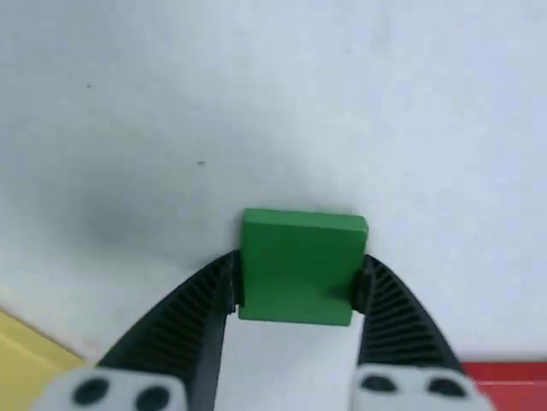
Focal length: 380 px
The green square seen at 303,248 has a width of 4 cm.
